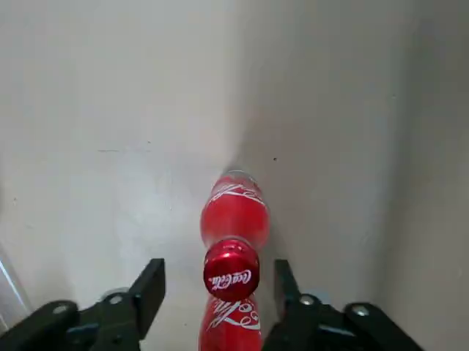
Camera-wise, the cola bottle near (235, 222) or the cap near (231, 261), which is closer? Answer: It's the cap.
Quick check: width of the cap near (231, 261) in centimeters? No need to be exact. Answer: 3 cm wide.
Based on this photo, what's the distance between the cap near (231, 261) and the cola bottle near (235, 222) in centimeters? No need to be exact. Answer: They're about 5 cm apart.
